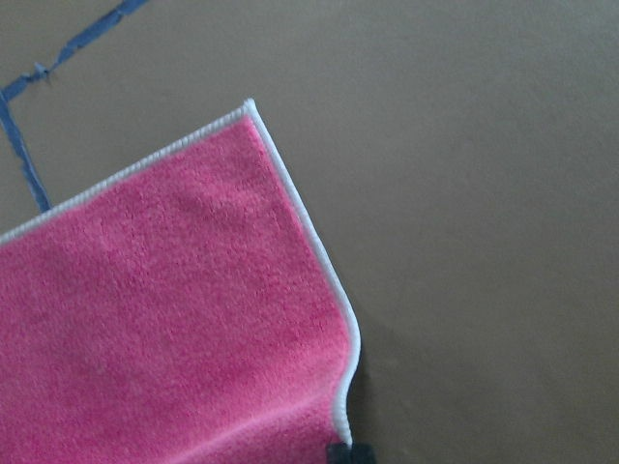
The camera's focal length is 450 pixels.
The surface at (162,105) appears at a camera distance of 269 mm.
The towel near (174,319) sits 255 mm from the camera.
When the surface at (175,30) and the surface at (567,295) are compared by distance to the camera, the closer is the surface at (567,295).
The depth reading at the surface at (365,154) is 243 mm.
